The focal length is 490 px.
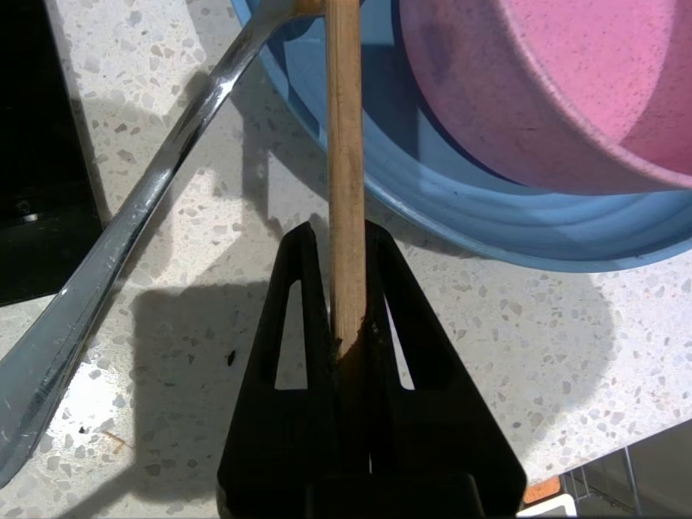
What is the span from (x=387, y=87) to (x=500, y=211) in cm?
4.9

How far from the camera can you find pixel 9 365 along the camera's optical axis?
11.7 cm

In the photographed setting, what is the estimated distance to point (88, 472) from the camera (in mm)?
123

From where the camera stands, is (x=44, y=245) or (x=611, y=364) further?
(x=611, y=364)

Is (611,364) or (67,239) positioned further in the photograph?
(611,364)

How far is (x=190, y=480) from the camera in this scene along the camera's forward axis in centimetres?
13.1

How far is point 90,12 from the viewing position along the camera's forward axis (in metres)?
0.128

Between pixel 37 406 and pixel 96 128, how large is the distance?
76 mm

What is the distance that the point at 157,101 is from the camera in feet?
0.435

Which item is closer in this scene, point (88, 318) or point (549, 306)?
point (88, 318)

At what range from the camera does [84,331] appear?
0.123m

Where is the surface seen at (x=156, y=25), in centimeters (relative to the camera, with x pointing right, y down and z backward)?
(-5.4, -6.7, -13.3)

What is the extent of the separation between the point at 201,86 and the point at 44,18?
4.4 centimetres

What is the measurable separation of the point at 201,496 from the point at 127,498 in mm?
20

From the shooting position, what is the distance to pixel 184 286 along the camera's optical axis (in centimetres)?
13.3

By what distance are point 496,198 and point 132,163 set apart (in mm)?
107

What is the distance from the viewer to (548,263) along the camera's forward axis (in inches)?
5.14

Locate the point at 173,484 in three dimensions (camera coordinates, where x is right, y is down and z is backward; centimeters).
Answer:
(-4.8, 6.3, -12.9)

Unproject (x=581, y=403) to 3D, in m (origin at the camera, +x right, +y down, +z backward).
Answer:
(0.078, 0.048, -0.170)

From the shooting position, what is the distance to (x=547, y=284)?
169 millimetres

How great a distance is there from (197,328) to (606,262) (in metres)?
0.112
